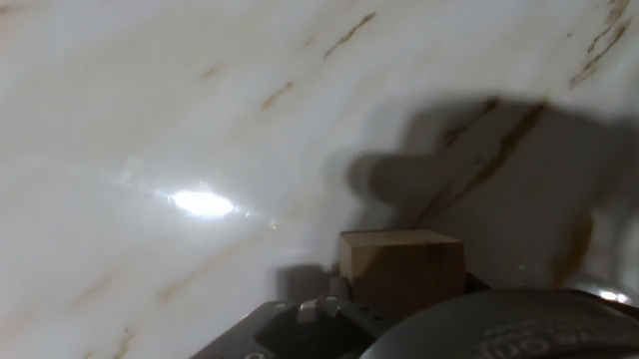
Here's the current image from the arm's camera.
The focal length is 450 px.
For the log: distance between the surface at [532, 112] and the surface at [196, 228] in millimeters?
Around 197 millimeters, point to point.
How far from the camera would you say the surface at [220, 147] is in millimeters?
Its depth is about 238 millimeters.
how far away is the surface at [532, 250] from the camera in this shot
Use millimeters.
Around 255 millimeters.
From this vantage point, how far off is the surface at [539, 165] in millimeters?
About 257 millimeters.
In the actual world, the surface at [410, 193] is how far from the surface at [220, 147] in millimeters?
Just about 106 millimeters.
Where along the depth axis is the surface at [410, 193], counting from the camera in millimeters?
About 249 millimeters.
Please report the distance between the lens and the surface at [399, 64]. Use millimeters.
Roughly 250 millimeters.
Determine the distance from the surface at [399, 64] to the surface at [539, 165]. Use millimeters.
Just about 98 millimeters.
